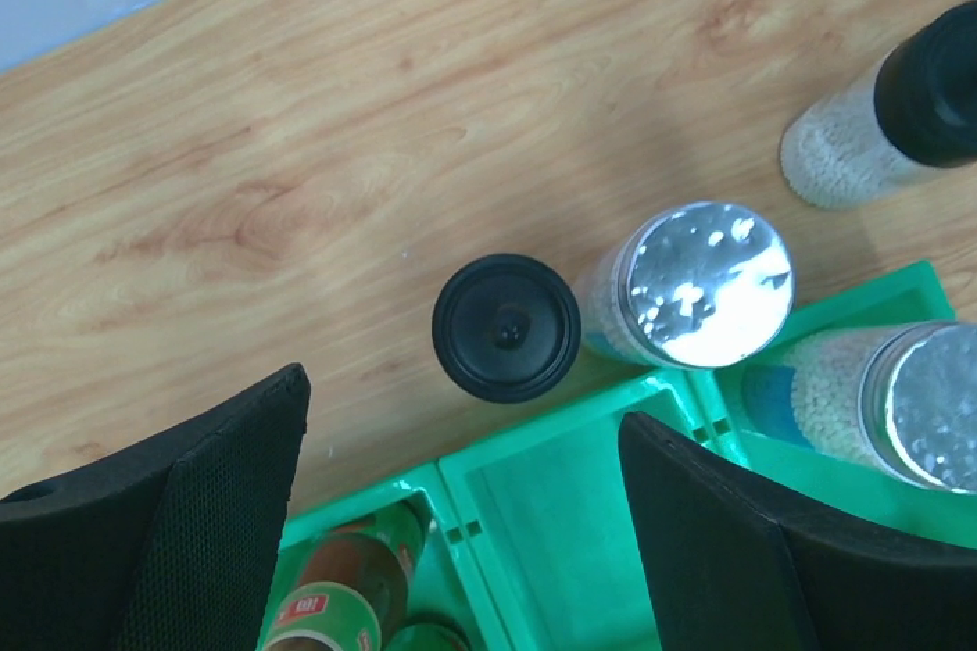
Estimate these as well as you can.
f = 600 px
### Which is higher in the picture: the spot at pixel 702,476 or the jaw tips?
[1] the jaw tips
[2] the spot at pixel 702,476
1

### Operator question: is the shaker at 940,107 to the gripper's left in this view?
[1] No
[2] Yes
1

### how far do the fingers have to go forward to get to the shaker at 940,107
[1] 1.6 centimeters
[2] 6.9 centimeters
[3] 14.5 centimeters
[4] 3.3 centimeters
3

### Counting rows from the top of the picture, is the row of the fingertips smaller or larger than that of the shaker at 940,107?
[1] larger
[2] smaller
1

